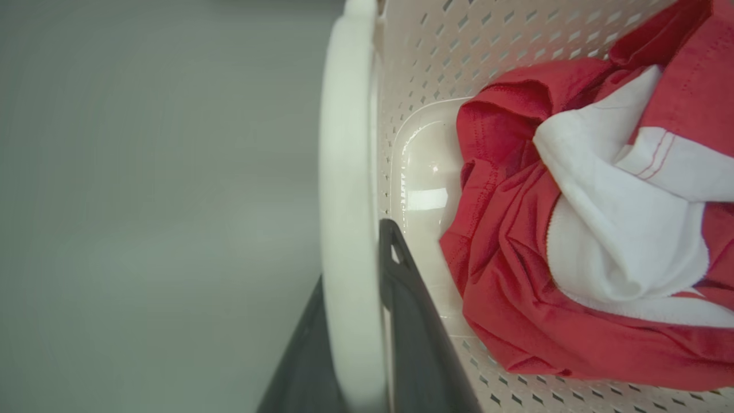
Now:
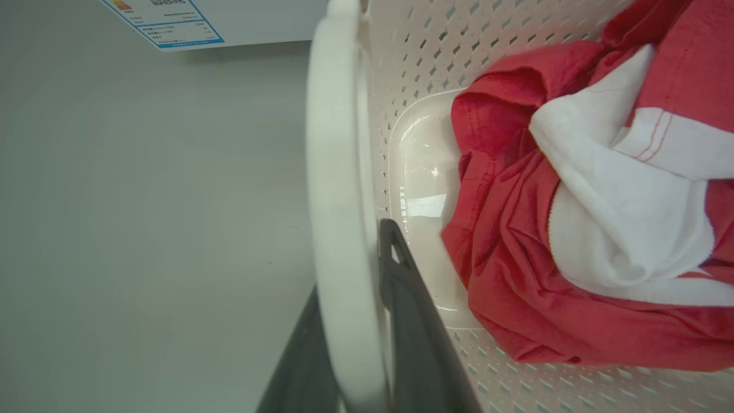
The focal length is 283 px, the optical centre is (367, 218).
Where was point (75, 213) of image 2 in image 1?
[156, 98]
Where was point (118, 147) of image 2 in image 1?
[186, 61]
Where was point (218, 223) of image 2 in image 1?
[244, 107]
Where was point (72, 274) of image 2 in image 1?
[150, 134]
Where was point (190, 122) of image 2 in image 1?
[230, 49]
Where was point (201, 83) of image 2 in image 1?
[237, 28]
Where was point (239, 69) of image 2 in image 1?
[260, 21]
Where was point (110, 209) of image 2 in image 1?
[179, 96]
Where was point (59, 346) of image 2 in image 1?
[136, 180]
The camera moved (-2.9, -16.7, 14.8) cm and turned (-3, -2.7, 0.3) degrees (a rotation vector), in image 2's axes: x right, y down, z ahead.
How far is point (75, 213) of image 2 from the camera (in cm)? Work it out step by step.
Match in image 1: (156, 98)
Lens distortion: too large to triangulate
Depth: about 20.7 cm
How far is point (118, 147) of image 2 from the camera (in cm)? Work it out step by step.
Match in image 1: (186, 61)
Lens distortion: too large to triangulate
Depth: about 20.8 cm
